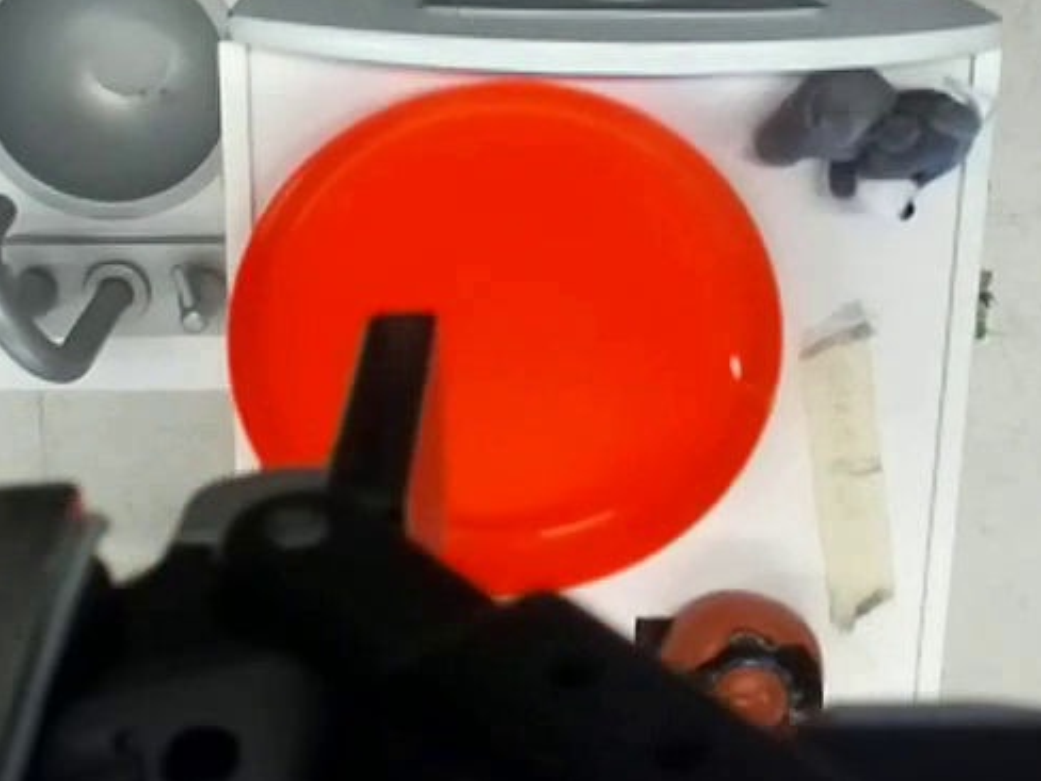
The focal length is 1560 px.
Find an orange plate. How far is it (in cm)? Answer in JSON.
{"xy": [502, 210], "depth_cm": 51.4}
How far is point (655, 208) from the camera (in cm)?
51.3
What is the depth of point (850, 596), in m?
0.56
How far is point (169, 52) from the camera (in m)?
0.90
